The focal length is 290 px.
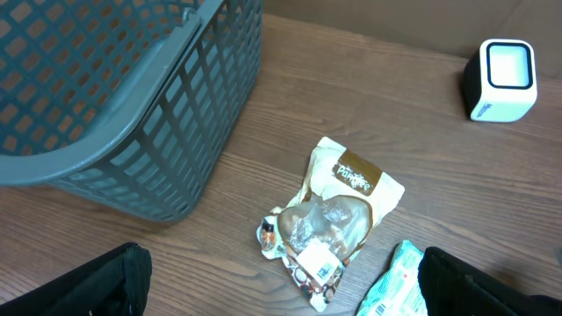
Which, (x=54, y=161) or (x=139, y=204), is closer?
(x=54, y=161)

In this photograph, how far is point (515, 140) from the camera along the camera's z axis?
1.635 feet

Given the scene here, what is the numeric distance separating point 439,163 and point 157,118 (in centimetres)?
44.2

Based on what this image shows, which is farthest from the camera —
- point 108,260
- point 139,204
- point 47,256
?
point 47,256

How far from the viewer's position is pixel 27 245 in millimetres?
425

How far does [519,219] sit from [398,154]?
20.0 cm

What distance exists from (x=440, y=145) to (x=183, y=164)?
0.427 meters

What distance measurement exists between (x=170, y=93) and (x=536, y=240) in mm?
605

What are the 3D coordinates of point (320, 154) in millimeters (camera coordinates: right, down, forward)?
(60, -8, 458)

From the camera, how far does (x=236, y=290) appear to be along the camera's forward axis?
392 millimetres

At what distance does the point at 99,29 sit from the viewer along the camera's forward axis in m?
0.461

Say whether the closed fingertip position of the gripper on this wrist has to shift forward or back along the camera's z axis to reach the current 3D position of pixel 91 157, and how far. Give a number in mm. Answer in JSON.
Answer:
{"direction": "forward", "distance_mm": 96}

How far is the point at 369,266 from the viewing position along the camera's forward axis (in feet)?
1.326

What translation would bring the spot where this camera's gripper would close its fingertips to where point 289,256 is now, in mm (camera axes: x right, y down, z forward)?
(10, 97, 286)

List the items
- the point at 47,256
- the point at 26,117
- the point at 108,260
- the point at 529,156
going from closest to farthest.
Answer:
the point at 108,260 < the point at 26,117 < the point at 47,256 < the point at 529,156

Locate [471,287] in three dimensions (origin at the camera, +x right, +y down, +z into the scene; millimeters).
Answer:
(47, 32, 70)

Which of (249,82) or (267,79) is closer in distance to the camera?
(249,82)

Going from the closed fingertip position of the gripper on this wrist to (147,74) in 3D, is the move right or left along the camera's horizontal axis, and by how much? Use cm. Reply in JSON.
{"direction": "left", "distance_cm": 10.5}

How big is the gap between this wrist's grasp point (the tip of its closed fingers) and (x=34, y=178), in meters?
0.190

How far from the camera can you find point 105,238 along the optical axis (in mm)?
428

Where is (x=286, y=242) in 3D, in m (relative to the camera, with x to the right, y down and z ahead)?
(0.006, 0.112, 0.383)

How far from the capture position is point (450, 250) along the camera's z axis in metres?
0.412

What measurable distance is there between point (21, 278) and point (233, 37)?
0.449 metres

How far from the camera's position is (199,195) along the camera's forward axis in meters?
0.409

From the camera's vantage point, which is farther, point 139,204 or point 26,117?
point 26,117

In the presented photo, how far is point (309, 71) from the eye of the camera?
583 mm

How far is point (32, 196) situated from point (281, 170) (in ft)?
1.341
